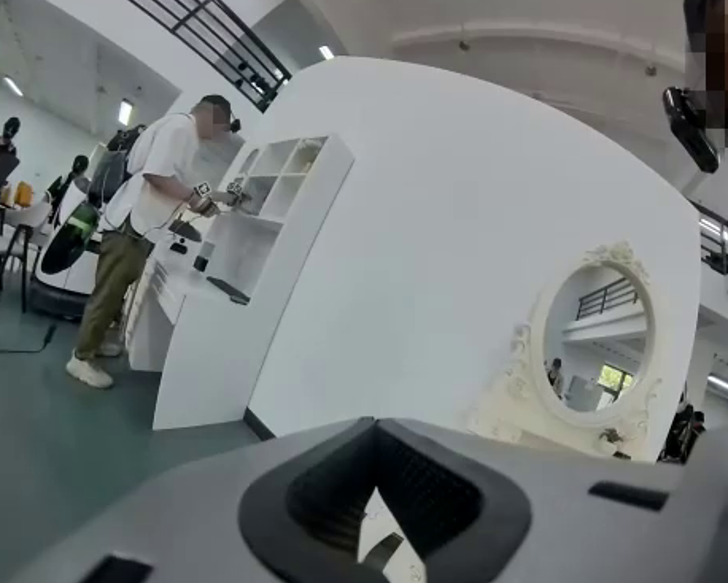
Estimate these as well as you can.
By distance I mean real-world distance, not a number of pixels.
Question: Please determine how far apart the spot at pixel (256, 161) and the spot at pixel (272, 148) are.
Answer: 0.16 m

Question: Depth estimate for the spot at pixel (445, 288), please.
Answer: 1.00 m

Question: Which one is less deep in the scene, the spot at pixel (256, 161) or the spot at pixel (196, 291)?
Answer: The spot at pixel (196, 291)

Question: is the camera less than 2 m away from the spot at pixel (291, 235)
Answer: Yes

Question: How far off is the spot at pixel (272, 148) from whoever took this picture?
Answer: 1.69 m

